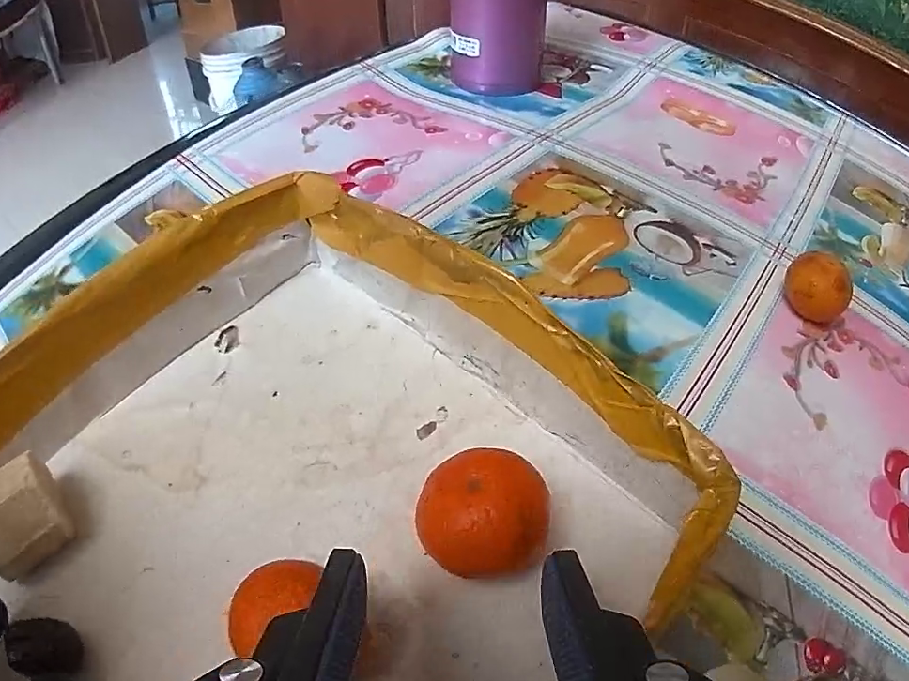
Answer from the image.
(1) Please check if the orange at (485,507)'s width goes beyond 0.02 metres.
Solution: yes
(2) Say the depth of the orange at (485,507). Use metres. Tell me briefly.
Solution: Approximately 0.143 metres.
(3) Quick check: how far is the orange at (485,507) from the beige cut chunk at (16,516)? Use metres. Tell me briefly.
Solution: Close to 0.141 metres.
